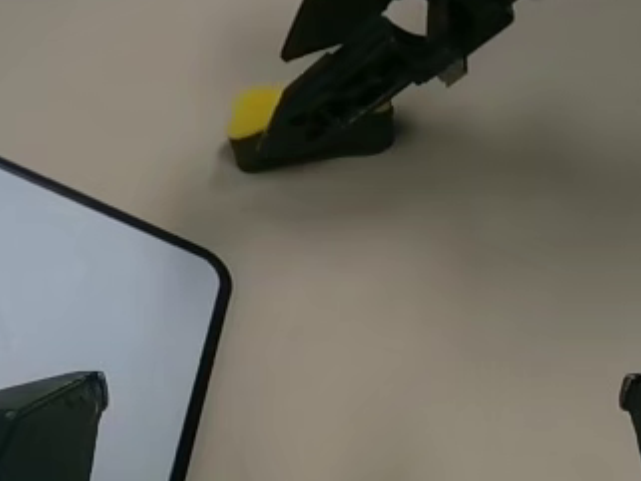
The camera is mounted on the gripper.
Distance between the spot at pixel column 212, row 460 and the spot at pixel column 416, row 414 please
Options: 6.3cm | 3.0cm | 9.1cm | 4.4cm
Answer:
6.3cm
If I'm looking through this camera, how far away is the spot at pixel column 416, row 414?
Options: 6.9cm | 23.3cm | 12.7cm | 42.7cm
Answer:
23.3cm
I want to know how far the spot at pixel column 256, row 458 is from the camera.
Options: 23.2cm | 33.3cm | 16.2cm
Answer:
23.2cm
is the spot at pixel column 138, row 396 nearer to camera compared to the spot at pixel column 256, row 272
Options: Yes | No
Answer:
Yes
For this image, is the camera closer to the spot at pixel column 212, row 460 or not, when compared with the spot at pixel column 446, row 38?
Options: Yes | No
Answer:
Yes
